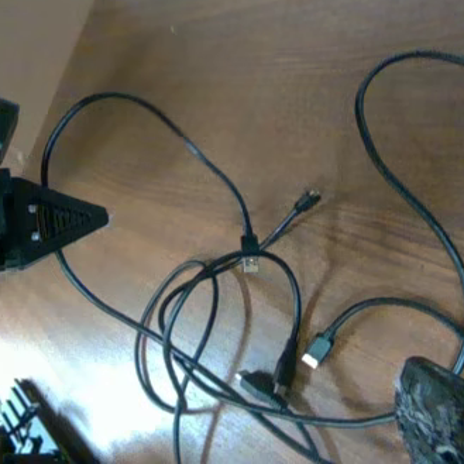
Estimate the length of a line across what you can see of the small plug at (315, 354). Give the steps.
Real span ≈ 2.8 cm
Edge pixels: (308, 365), (327, 337)
Span in pixels = √((327 − 308)² + (365 − 337)²) = 34 px
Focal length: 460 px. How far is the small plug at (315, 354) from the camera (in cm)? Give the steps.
Distance from the camera = focal length × real span / span in pixels = 460 × 2.8 / 34 = 37.9 cm
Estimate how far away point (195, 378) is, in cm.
45.1
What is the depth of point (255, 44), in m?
0.560
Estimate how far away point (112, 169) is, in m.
0.714
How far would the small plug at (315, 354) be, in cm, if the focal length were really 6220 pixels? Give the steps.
Distance from the camera = focal length × real span / span in pixels = 6220 × 2.8 / 34 = 512.2 cm
